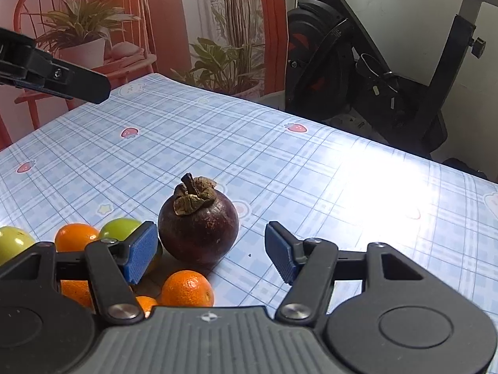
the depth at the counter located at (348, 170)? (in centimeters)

The counter located at (348, 170) sits about 29.2 cm away.

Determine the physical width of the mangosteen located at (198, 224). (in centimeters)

I'd estimate 5.8 cm.

